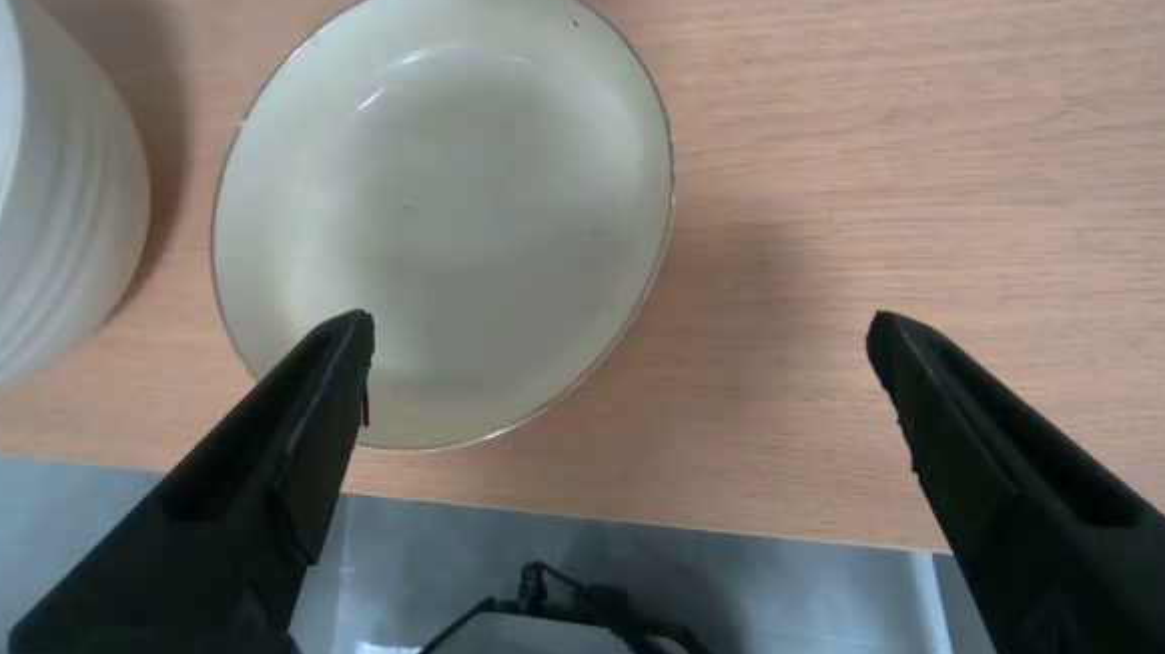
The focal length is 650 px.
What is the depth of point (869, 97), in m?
0.18
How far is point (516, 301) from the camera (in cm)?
19.0
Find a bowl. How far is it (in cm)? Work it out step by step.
Location: (448, 183)
Edges: (215, 216), (668, 216)
Apparent size = 668 - 215 = 453 px
True size ≈ 13.8 cm
Distance = focal length × true size / apparent size = 650 × 13.8 / 453 = 19.8 cm
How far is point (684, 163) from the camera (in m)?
0.19
